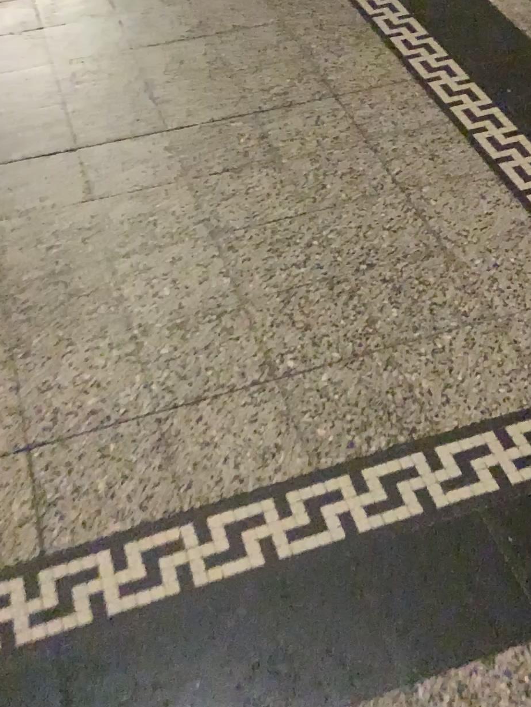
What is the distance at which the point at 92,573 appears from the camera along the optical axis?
1303 millimetres

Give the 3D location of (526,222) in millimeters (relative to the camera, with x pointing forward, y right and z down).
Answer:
(1762, 508, -255)

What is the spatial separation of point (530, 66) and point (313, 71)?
20.8 inches

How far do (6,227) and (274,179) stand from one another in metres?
0.55

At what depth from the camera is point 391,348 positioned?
5.10ft

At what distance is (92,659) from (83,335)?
0.60 meters

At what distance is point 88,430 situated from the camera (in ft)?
4.87

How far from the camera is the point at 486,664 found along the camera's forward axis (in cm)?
117

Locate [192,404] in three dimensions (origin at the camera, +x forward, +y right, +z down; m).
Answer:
(1.50, -0.12, 0.08)

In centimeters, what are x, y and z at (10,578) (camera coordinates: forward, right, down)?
(131, -35, 31)

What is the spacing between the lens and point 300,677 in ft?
3.85

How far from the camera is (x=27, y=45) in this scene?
2395 millimetres

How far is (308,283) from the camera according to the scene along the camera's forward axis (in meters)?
1.68

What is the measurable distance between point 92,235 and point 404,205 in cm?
62

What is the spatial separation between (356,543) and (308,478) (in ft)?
0.43

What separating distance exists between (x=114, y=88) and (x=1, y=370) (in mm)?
919

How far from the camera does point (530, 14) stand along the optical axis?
236 centimetres

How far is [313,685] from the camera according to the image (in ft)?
3.83
